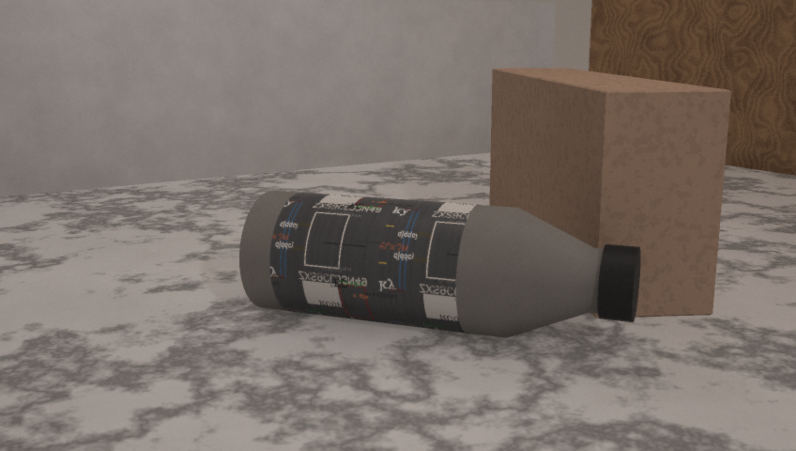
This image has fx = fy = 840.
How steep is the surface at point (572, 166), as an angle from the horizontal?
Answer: around 90°
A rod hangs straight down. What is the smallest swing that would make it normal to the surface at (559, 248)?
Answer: around 41°
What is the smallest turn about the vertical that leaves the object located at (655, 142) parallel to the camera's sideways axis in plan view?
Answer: around 85°
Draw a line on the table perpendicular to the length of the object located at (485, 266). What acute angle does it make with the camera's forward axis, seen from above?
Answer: around 21°
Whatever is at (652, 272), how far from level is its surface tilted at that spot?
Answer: around 90°
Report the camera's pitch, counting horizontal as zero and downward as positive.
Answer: around 13°
